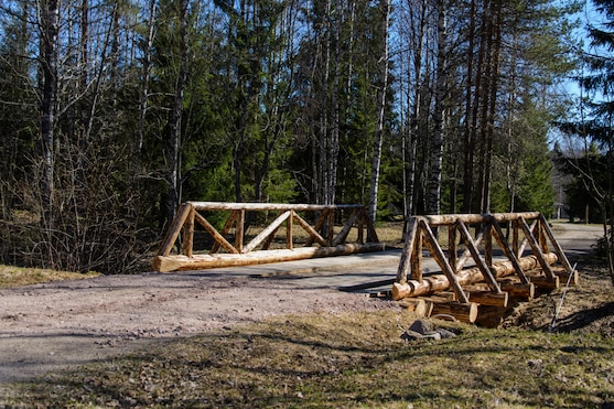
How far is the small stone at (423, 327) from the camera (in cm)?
646.9
